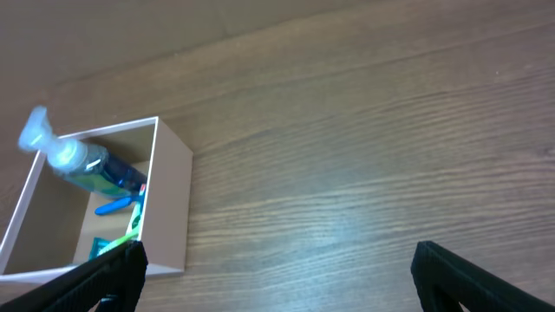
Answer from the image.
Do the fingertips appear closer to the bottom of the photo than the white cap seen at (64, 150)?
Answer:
Yes.
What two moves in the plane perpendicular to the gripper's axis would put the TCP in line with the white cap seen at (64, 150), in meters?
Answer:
The gripper should go 0.259 m to the left and 0.066 m down.
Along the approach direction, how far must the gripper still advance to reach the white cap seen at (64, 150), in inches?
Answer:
About 9.4 in, forward only.
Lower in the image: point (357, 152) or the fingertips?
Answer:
In the image, the fingertips appear lower than point (357, 152).
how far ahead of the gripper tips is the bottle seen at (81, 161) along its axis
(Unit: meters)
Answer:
0.244 m.
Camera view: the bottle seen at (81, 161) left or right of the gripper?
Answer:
It's left for the bottle seen at (81, 161).
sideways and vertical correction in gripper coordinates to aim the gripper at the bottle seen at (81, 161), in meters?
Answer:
In the end effector's frame, pointing the fingers straight at the bottle seen at (81, 161) calls for a shift of 0.246 m to the left and 0.083 m down.
